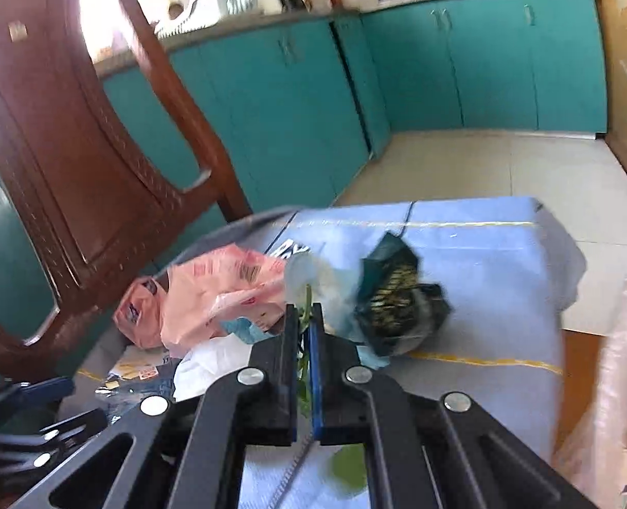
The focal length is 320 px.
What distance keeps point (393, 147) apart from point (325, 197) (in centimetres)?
67.1

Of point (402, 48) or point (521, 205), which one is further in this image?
point (402, 48)

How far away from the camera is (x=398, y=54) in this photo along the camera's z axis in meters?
1.36

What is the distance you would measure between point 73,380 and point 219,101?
2.401 feet

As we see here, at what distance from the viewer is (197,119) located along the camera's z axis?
0.40 meters

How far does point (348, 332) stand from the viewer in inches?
8.39

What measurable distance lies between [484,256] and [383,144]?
1.47m

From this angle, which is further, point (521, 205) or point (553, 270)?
point (521, 205)

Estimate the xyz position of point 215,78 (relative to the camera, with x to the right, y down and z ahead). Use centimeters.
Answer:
(-25.7, -45.9, 70.8)

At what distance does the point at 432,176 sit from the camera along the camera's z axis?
4.214 feet

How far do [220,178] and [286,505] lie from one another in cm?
40.5

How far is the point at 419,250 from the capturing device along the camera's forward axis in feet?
0.99

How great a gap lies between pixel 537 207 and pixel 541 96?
4.611 ft

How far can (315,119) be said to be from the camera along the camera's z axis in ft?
3.59

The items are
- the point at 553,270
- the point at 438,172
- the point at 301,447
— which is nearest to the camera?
the point at 301,447

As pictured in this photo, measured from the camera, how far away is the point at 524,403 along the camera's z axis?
0.486 feet

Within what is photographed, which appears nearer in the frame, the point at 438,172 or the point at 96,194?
the point at 96,194

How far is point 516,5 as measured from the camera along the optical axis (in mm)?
880

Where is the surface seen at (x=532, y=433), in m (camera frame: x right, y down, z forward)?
(0.130, 0.109, 0.131)

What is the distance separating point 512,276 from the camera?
9.02 inches

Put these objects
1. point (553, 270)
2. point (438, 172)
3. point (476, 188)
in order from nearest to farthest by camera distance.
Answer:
point (553, 270) < point (476, 188) < point (438, 172)

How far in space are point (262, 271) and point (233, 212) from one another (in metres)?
0.20

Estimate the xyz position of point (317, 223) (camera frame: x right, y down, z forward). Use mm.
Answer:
(5, -39, 405)
